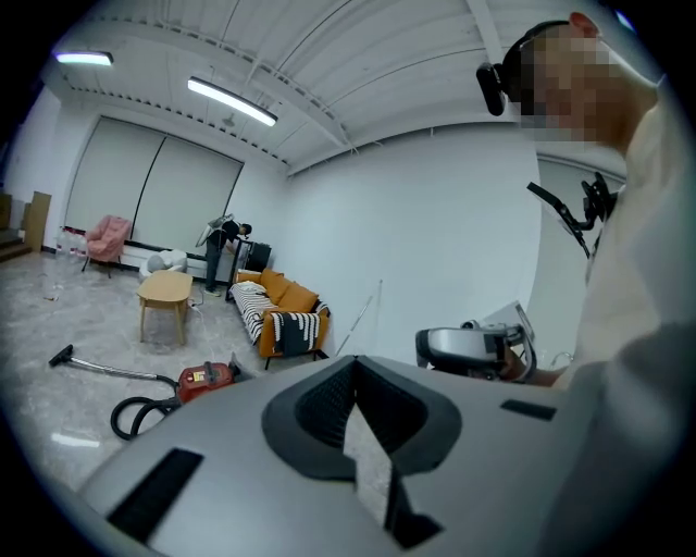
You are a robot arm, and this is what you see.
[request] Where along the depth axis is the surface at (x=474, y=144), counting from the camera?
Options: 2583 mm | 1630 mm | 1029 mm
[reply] 1029 mm
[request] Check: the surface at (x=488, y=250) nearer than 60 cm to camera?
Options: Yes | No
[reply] No
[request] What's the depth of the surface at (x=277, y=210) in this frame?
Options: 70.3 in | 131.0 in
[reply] 131.0 in
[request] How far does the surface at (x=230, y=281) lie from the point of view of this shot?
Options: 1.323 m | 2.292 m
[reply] 2.292 m
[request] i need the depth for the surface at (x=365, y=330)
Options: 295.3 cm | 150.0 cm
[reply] 150.0 cm
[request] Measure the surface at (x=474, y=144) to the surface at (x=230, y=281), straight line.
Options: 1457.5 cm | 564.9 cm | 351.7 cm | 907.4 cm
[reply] 351.7 cm
